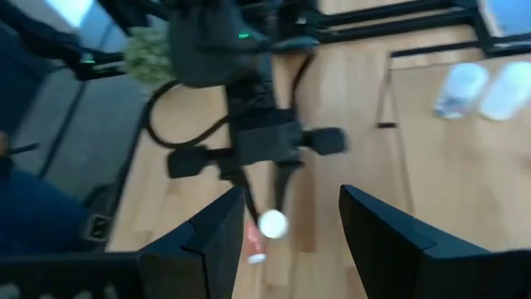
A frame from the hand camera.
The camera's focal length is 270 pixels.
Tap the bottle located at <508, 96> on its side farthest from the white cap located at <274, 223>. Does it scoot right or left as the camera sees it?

Left

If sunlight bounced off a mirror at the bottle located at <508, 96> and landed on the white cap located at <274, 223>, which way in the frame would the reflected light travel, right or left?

Left

